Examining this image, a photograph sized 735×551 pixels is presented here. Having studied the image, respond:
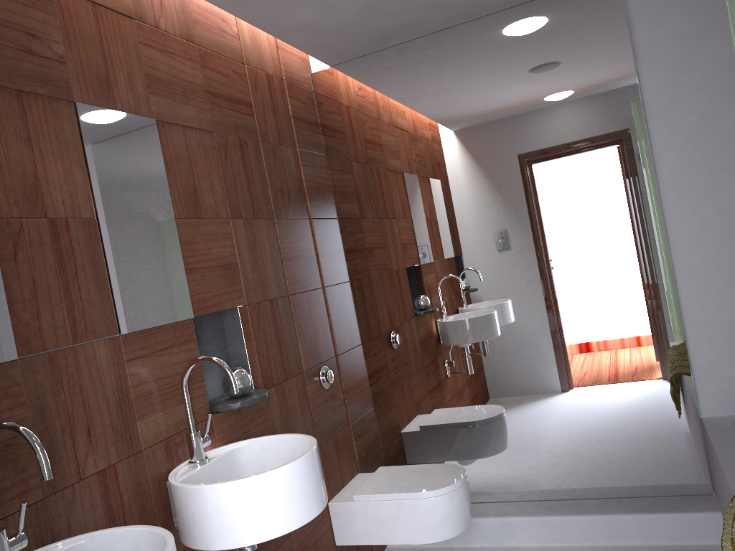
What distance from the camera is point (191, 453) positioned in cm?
183

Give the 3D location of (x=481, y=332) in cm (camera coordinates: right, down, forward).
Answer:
(52, 26, 294)

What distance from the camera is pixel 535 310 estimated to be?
112 inches

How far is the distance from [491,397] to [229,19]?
6.50 ft

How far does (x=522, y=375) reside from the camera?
9.46ft

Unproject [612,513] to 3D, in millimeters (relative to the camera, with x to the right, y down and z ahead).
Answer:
(1022, 992, 2654)

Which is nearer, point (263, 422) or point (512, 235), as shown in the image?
point (263, 422)

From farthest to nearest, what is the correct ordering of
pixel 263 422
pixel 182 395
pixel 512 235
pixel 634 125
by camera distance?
pixel 512 235
pixel 634 125
pixel 263 422
pixel 182 395

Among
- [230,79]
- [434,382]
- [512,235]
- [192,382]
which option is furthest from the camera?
[434,382]

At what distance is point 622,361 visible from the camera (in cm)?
272

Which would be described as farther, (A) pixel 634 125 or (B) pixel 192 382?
(A) pixel 634 125

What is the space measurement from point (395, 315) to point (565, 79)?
1303 mm

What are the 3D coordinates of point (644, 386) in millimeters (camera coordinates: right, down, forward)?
(1173, 470, 2699)

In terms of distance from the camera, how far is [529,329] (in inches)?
112

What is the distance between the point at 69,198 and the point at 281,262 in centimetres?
104

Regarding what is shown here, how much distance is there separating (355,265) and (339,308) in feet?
0.88

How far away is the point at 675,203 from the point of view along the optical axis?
8.59ft

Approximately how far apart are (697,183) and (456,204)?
0.99 meters

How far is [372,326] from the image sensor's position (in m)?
3.13

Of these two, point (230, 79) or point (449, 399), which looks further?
point (449, 399)

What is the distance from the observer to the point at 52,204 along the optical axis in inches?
62.2

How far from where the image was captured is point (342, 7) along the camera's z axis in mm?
2444

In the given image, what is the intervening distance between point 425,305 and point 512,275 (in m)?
0.44
